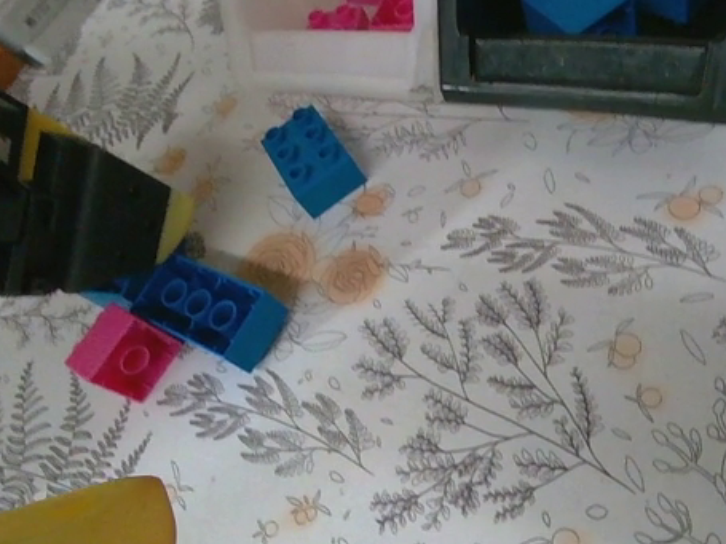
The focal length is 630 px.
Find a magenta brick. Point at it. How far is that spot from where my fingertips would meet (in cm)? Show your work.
Where the fingertips would meet: pixel (459, 504), depth ≈ 9.3 cm
Magenta brick: pixel (125, 354), depth ≈ 26.0 cm
Ahead = object depth − fingertip depth = 26.0 − 9.3 = 16.7 cm
Right of the fingertips ≈ -13.8 cm
Down from the fingertips ≈ 0.1 cm
Total distance = √(ahead² + right² + down²) = √(16.7² + (-13.8)² + 0.1²) = 21.7 cm
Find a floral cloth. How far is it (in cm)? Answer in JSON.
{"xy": [568, 319], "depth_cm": 23.2}
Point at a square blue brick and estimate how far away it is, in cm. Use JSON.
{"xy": [576, 0], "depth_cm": 26.1}
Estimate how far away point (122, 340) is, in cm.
25.6
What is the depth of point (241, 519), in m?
0.235
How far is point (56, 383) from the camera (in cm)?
29.8
